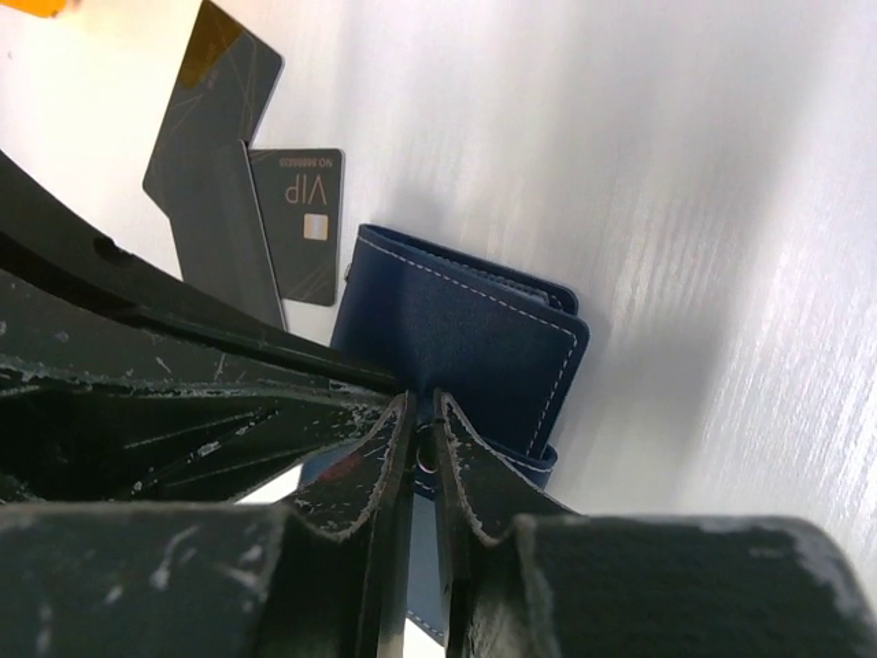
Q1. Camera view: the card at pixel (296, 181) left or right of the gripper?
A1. Left, as far as I can tell.

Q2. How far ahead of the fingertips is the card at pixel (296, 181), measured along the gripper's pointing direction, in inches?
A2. I'd say 3.3 in.

